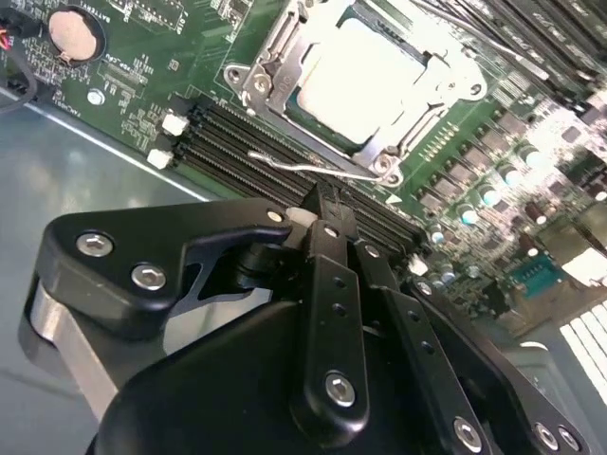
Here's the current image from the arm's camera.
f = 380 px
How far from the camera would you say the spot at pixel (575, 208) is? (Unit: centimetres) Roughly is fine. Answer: 20 cm
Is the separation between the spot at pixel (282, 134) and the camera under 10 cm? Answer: No
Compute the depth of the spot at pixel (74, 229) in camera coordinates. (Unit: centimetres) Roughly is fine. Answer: 7 cm
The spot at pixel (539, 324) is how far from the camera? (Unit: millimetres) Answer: 212 mm
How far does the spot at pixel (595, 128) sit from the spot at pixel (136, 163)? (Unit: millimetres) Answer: 224 mm
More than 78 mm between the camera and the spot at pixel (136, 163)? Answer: Yes
